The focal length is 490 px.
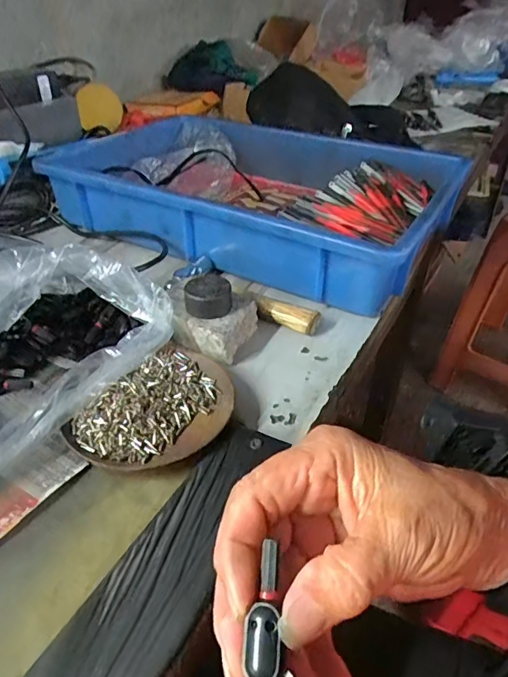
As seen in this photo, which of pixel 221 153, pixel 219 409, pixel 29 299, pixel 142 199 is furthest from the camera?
pixel 221 153

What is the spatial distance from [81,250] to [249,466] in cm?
21.7

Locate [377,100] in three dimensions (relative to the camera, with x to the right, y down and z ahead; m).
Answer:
(0.223, -0.430, 0.885)

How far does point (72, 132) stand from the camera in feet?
2.362

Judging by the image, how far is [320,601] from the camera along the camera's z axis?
0.526 ft

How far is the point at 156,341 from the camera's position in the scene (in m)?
0.369

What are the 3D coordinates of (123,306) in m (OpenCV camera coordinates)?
(-0.107, -0.027, 0.401)

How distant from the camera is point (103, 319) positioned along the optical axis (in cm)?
40.5

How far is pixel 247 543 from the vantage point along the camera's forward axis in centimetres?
17.4

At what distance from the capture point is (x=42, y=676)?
210 mm

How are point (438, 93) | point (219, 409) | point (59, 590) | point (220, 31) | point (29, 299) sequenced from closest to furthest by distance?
point (59, 590)
point (219, 409)
point (29, 299)
point (220, 31)
point (438, 93)

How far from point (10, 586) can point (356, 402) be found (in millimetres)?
1011

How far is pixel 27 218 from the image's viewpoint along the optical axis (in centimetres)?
58.6

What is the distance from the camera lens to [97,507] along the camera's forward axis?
0.284m

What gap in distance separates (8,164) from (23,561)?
19.64 inches

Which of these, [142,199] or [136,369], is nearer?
[136,369]

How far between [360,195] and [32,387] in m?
0.370

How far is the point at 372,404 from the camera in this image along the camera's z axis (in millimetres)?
1199

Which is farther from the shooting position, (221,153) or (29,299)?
(221,153)

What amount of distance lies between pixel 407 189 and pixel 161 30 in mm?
669

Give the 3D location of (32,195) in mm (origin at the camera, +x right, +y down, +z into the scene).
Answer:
(-267, -172, 588)

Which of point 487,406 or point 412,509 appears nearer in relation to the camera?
point 412,509

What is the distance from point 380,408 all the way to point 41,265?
98.7cm
